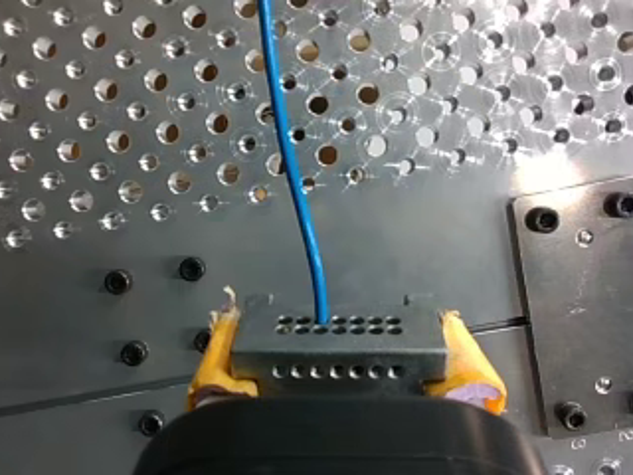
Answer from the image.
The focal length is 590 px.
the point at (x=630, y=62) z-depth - 0.227 metres
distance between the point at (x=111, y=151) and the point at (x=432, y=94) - 0.128 metres
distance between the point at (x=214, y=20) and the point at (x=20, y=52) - 0.077 metres
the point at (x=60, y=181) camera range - 0.242 metres
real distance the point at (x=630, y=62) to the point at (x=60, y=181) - 0.226 metres
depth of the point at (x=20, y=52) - 0.237 metres
